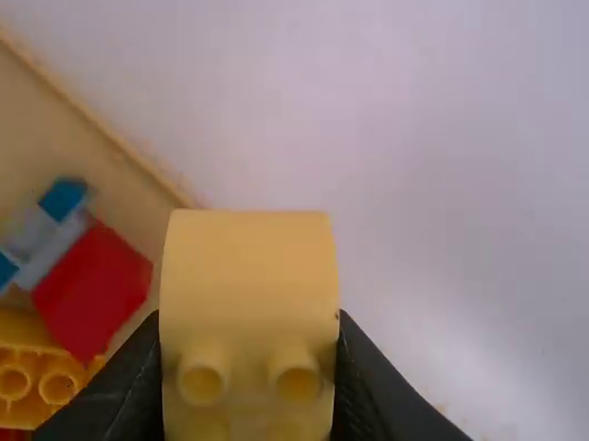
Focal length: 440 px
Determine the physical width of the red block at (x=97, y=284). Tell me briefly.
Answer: The red block at (x=97, y=284) measures 39 millimeters across.
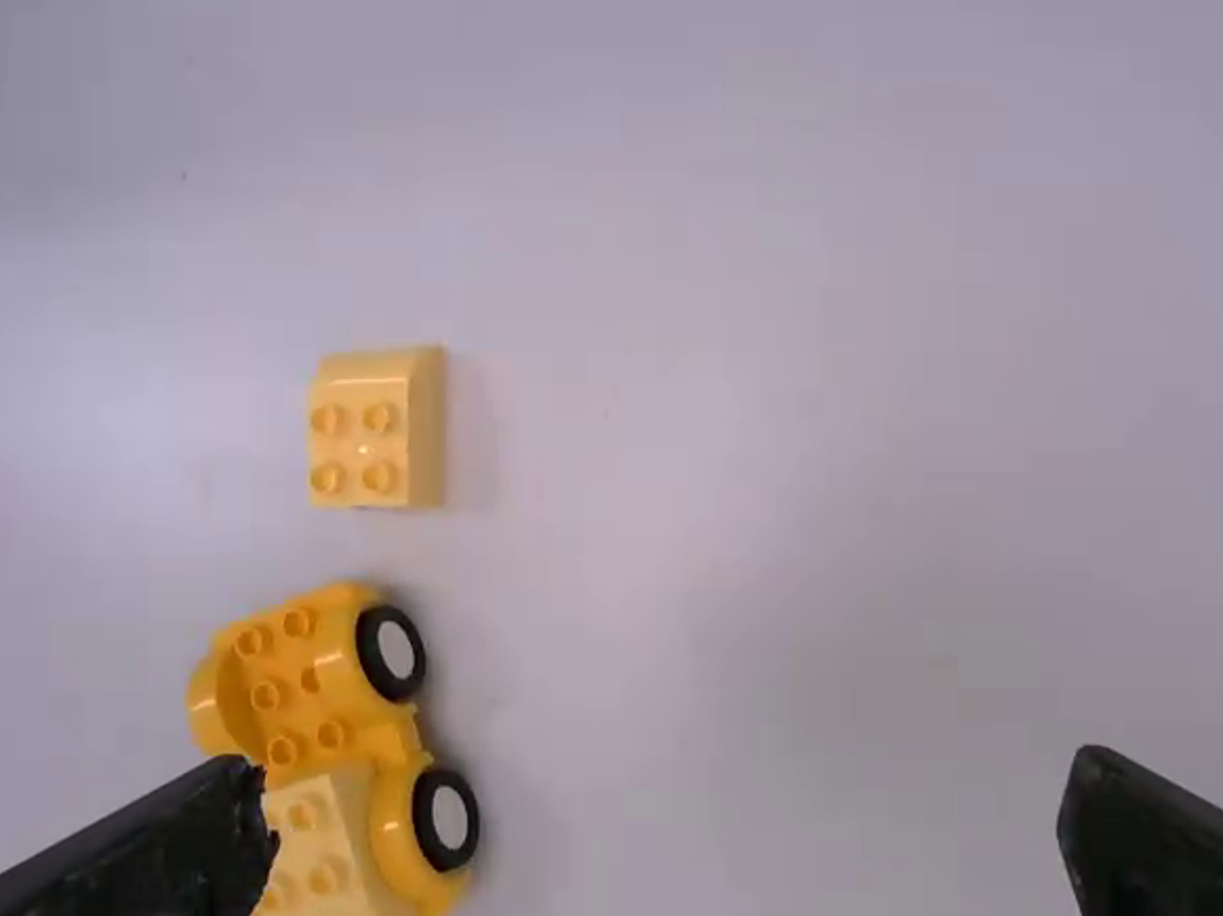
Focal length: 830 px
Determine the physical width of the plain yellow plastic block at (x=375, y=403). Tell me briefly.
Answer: The plain yellow plastic block at (x=375, y=403) measures 36 millimeters across.
